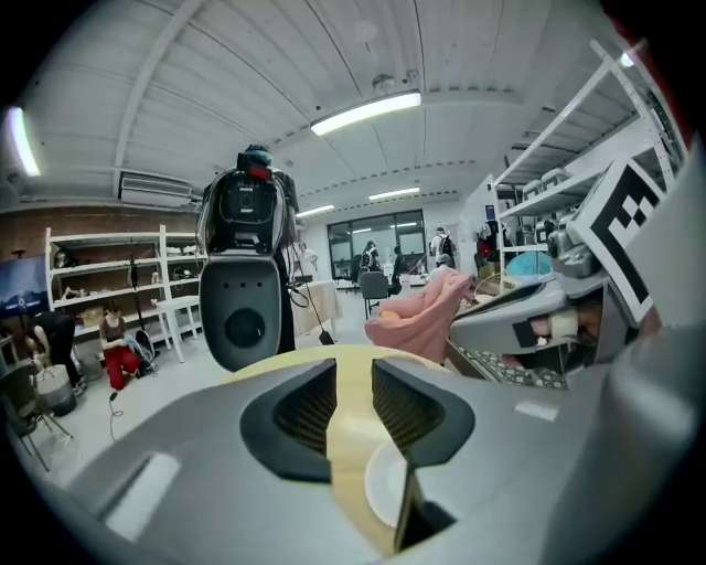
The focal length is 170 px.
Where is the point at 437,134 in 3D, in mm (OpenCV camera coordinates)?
(1378, -2293, 1935)

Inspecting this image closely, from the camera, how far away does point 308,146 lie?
7.139ft

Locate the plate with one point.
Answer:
(384,486)

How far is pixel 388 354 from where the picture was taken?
44.5cm

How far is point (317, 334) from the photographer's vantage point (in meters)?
2.310

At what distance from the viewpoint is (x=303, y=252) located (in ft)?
14.702

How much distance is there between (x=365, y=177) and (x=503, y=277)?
11.008 ft

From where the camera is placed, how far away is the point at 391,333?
99.9 cm

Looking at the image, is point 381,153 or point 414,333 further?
point 381,153

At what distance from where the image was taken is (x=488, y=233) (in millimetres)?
3944

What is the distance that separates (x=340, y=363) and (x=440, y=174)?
4173 mm

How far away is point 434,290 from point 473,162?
3.540 m

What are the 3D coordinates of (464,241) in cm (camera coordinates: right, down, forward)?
(342.5, -112.8, 430.7)

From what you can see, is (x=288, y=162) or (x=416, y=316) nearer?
(x=416, y=316)

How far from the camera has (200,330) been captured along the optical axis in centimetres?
250.7

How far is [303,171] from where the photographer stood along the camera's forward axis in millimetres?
2924

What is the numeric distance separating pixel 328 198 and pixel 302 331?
3.645m

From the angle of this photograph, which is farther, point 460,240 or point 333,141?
point 460,240
